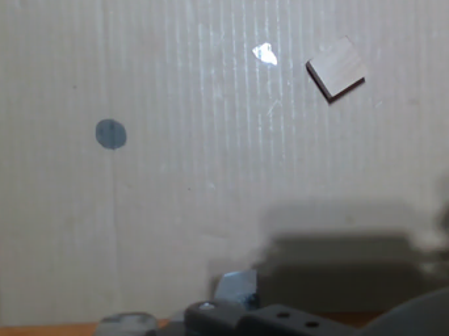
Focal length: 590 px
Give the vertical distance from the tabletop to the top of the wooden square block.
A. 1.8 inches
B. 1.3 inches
B
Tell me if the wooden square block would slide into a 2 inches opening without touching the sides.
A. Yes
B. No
A
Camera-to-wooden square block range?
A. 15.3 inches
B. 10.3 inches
A
